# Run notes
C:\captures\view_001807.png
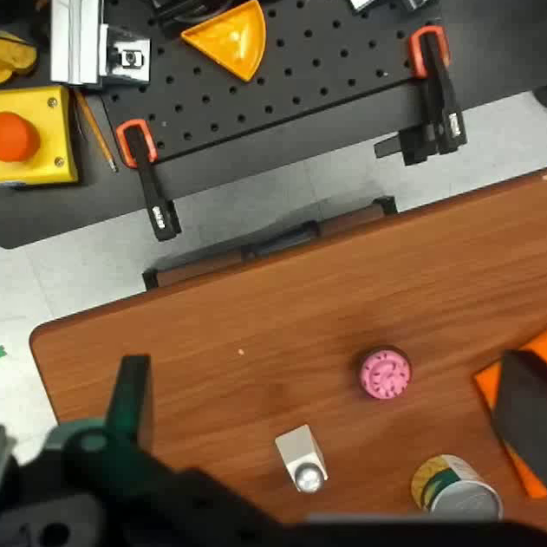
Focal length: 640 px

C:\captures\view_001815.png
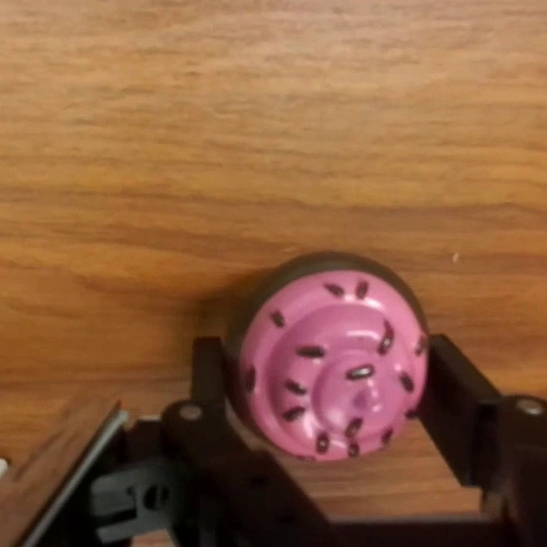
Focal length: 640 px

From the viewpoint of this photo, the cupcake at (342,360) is 14.3 centimetres away.
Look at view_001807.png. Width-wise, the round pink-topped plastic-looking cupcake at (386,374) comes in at 4.8 centimetres.
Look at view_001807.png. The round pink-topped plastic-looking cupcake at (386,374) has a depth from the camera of 59.3 centimetres.
